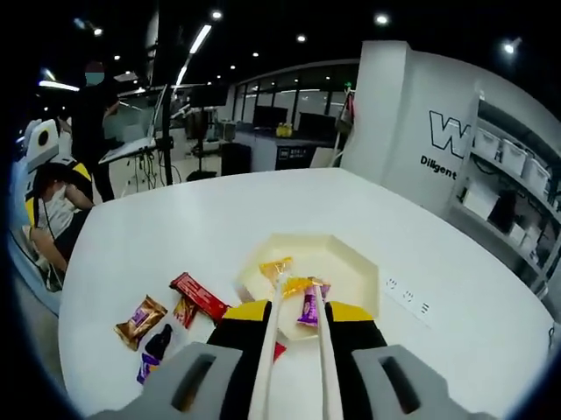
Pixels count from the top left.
- Is the spot at pixel [370, 265] farther from the camera than the spot at pixel [385, 146], or is it the other way around?
- The spot at pixel [385, 146].
- How far does the camera sit from the spot at pixel [216, 230]?
- 14.5 inches.
- Along the optical axis, what's the offset from the spot at pixel [238, 209] to the spot at pixel [325, 151]?
- 76.6 inches.
